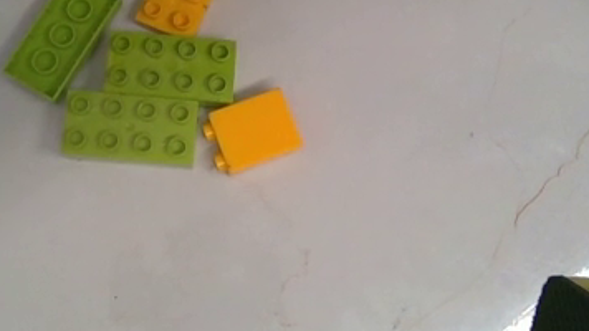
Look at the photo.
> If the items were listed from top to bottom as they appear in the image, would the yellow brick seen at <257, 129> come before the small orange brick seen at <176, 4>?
no
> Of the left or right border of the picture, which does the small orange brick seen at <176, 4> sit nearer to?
left
